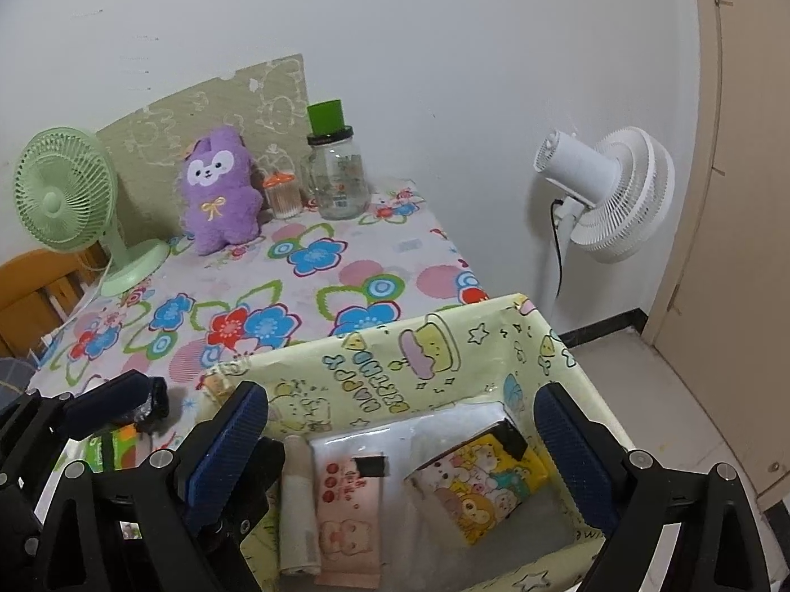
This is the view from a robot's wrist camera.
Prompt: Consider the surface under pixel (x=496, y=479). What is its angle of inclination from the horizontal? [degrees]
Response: 18°.

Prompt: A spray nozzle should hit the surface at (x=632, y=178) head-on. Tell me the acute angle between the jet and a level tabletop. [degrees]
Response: 29°.

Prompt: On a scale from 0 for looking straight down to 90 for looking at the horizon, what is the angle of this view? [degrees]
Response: 52°.

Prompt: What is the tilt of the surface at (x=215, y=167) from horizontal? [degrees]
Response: 41°.

